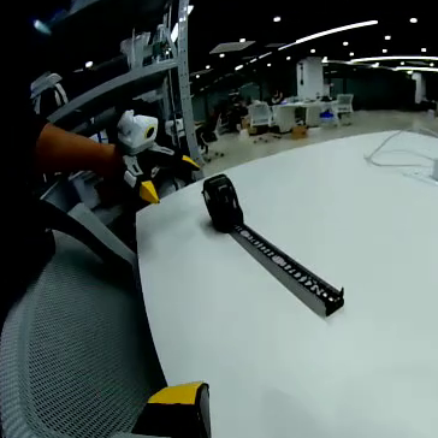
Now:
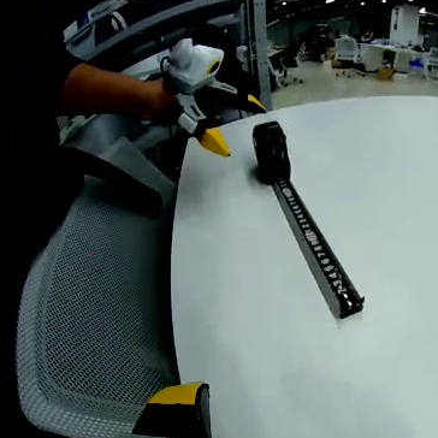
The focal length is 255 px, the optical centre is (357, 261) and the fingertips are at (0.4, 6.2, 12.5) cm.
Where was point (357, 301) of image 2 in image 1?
[337, 295]
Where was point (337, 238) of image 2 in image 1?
[301, 257]
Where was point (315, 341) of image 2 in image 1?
[306, 338]
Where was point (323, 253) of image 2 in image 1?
[293, 269]
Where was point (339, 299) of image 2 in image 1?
[321, 298]
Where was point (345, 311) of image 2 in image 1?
[330, 307]
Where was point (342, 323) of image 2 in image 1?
[329, 319]
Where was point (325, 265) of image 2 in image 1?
[298, 277]
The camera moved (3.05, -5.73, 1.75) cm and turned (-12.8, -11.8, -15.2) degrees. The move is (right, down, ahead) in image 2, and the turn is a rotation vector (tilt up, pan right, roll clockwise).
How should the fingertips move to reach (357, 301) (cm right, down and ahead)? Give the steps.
In image 1: (337, 295)
Lens distortion: small
Corrected for the turn = (337, 295) rotated by (12.8, 11.8, 15.2) degrees = (389, 239)
Parallax in y = 239 - 301 = -62 px
Pixels from centre = 239 - 261 = -22 px
Depth = (focal length * move down - pixels from centre * move ahead) / parallax = (255 * (-5.73) - (-22) * 1.75) / (-62) = (-1461.15 - (-38.5)) / (-62) = -1422.65 / (-62) = 22.9 cm
Right of the camera = (x - centre x) * depth / focal length = (357 - 357) * 22.9 / 255 = 0.0 cm
Down from the camera = (y - centre y) * depth / focal length = (301 - 261) * 22.9 / 255 = 3.6 cm
From the fingertips = (right, down, depth) - fingertips = (0.0, 3.6, 22.9) - (0.4, 6.2, 12.5) = (-0.4, -2.6, 10.4) cm
Would the fingertips close on that exact spot? no
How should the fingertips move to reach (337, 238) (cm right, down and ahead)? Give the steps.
In image 1: (301, 257)
Lens distortion: small
Corrected for the turn = (301, 257) rotated by (12.8, 11.8, 15.2) degrees = (364, 192)
Parallax in y = 192 - 238 = -46 px
Pixels from centre = 192 - 261 = -69 px
Depth = (focal length * move down - pixels from centre * move ahead) / parallax = (255 * (-5.73) - (-69) * 1.75) / (-46) = (-1461.15 - (-120.75)) / (-46) = -1340.4 / (-46) = 29.1 cm
Right of the camera = (x - centre x) * depth / focal length = (337 - 357) * 29.1 / 255 = -2.3 cm
Down from the camera = (y - centre y) * depth / focal length = (238 - 261) * 29.1 / 255 = -2.6 cm
From the fingertips = (right, down, depth) - fingertips = (-2.3, -2.6, 29.1) - (0.4, 6.2, 12.5) = (-2.7, -8.8, 16.6) cm
Would the fingertips close on that exact spot? no
